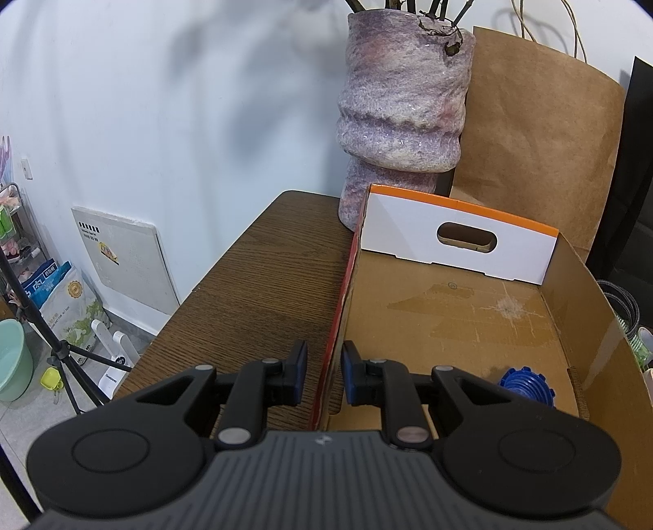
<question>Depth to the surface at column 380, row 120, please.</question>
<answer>24.5cm</answer>
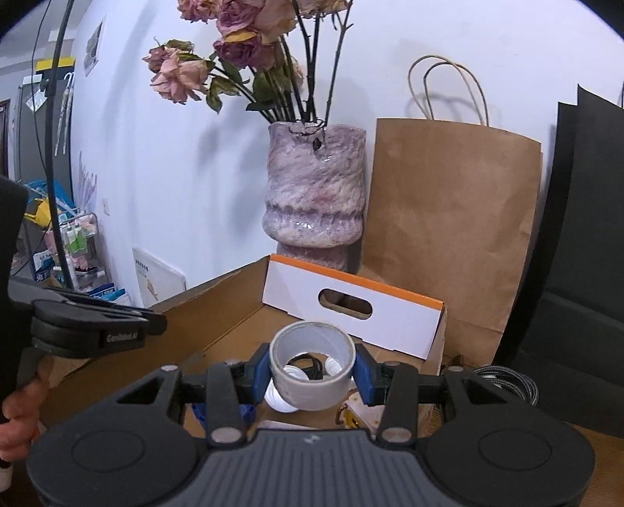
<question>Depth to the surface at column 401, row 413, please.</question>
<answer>6.6cm</answer>
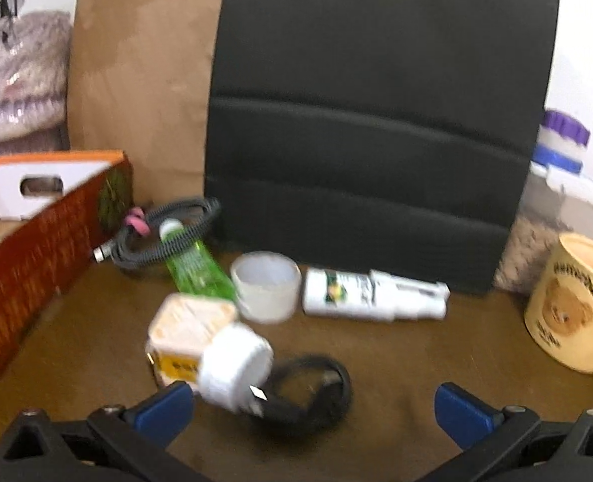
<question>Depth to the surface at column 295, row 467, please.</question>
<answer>14.8cm</answer>
